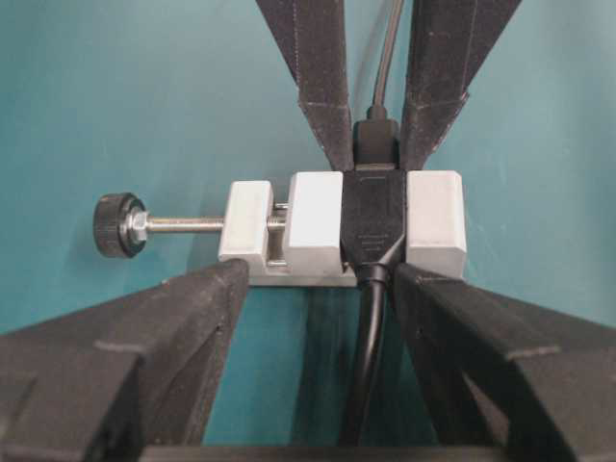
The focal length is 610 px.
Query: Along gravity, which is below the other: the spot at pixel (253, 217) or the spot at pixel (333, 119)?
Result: the spot at pixel (253, 217)
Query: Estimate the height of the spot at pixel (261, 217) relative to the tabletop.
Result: 0.8 inches
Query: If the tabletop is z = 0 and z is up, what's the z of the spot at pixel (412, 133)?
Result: 1.4 inches
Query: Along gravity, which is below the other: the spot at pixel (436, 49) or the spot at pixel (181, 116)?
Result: the spot at pixel (181, 116)
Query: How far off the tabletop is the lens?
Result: 6.3 inches
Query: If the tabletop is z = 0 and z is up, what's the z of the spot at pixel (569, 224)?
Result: 0.0 inches
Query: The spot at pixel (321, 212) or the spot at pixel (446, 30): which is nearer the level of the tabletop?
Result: the spot at pixel (321, 212)
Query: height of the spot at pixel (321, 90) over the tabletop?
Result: 2.0 inches
